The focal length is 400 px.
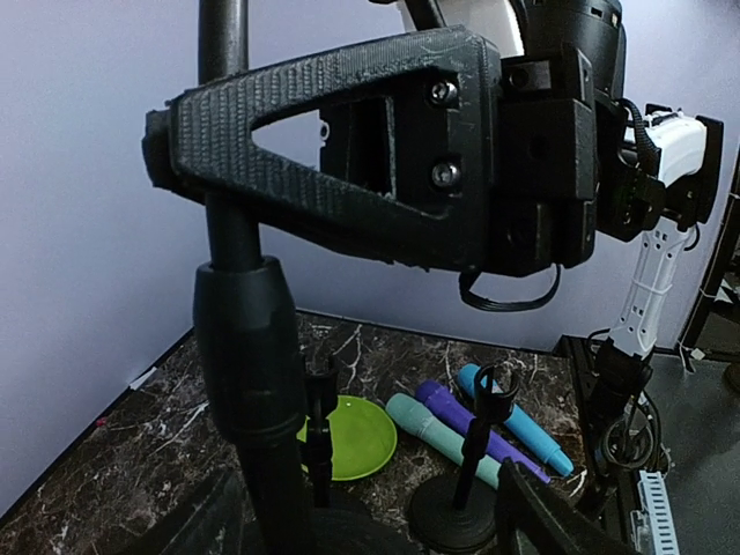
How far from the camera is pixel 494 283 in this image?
73.6cm

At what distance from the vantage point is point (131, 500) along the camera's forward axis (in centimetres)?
38.9

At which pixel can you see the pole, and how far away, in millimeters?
(249, 348), 82 millimeters

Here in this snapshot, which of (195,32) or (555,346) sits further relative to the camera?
(555,346)

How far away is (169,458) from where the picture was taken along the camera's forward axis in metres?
0.460

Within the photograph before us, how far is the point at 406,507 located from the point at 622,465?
0.281 meters

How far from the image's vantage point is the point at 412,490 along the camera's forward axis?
17.38 inches

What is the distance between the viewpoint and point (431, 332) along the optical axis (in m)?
0.820

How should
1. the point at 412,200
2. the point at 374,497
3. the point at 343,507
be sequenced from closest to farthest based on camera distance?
the point at 412,200 < the point at 343,507 < the point at 374,497

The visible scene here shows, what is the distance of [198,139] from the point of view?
2.54 inches

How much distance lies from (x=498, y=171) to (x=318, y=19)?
684mm

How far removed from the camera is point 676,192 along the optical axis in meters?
0.327

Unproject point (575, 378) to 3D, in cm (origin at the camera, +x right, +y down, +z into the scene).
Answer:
(38.3, 17.7, 62.1)

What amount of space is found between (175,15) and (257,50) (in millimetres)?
182

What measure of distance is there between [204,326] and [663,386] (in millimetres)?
798

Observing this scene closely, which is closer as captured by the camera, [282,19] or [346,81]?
[346,81]

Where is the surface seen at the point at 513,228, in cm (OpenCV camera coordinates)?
(4.0, -1.3, 9.9)

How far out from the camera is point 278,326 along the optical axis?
8.6cm
